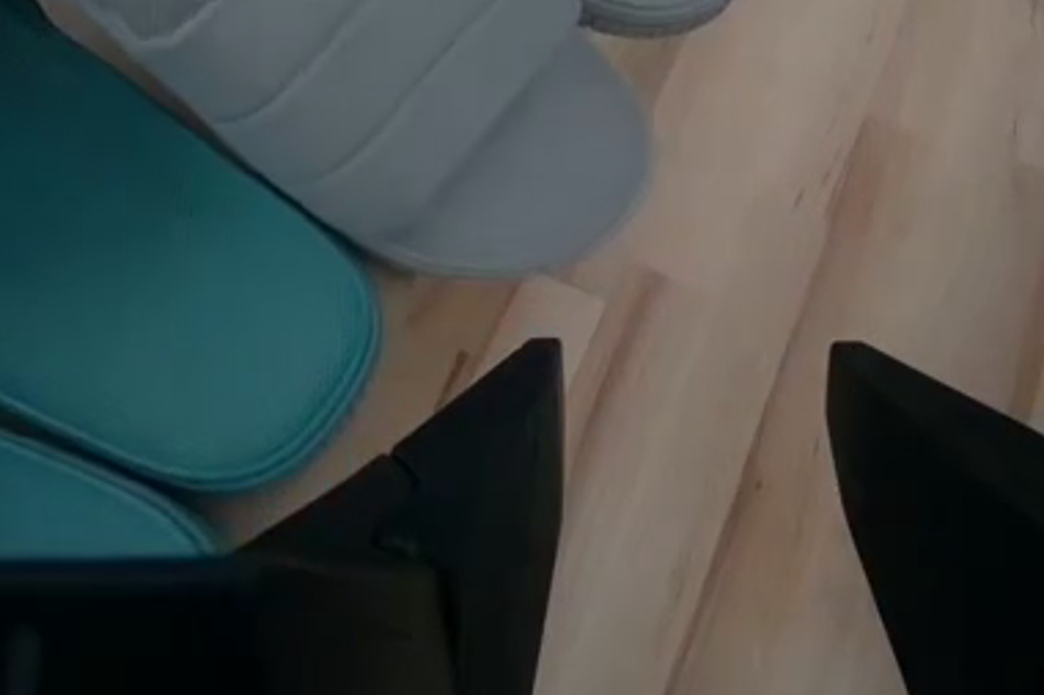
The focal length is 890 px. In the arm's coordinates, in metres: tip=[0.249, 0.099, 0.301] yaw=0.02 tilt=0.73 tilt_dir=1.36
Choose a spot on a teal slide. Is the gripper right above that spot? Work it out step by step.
Teal slide: pixel (6, 256)
Spot straight below the gripper: (503, 522)
Gap right in the picture ≈ -0.145 m
Gap up in the picture ≈ 0.056 m
Picture right, in the arm's axes = (cos(yaw), sin(yaw)) = (cos(0.02), sin(0.02)) = (1.000, 0.020)
Picture up, in the arm's axes = (-sin(yaw), cos(yaw)) = (-0.020, 1.000)
Move = gap right · picture right + gap up · picture up = -0.145 · (1.000, 0.020) + 0.056 · (-0.020, 1.000) = (-0.146, 0.053) m
Target = tip + move = (0.249, 0.099) + (-0.146, 0.053) = (0.103, 0.152) m
Distance to move = √((-0.146)² + 0.053²) = 0.155 m
Lined up (within 0.02 m)? 0.155 ≥ 0.02, so no
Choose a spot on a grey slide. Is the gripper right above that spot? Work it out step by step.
Grey slide: pixel (364, 37)
Spot straight below the gripper: (503, 522)
Gap right in the picture ≈ -0.057 m
Gap up in the picture ≈ 0.108 m
Picture right, in the arm's axes = (cos(yaw), sin(yaw)) = (cos(0.02), sin(0.02)) = (1.000, 0.020)
Picture up, in the arm's axes = (-sin(yaw), cos(yaw)) = (-0.020, 1.000)
Move = gap right · picture right + gap up · picture up = -0.057 · (1.000, 0.020) + 0.108 · (-0.020, 1.000) = (-0.059, 0.107) m
Target = tip + move = (0.249, 0.099) + (-0.059, 0.107) = (0.190, 0.206) m
Distance to move = √((-0.059)² + 0.107²) = 0.122 m
Lined up (within 0.02 m)? 0.122 ≥ 0.02, so no
